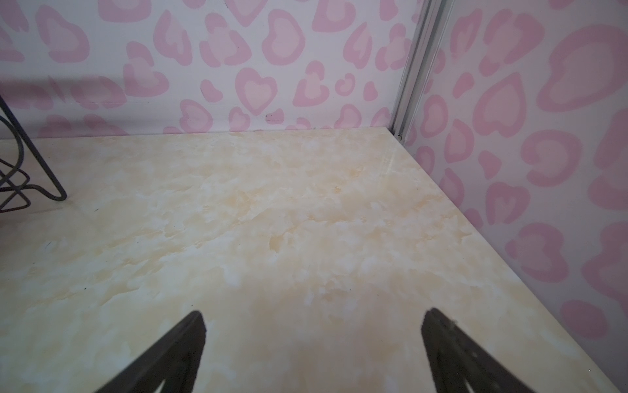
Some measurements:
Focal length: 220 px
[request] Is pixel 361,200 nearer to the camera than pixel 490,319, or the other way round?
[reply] pixel 490,319
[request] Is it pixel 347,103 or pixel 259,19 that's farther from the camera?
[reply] pixel 347,103
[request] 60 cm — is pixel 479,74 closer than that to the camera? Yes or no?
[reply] yes
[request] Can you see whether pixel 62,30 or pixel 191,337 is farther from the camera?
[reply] pixel 62,30
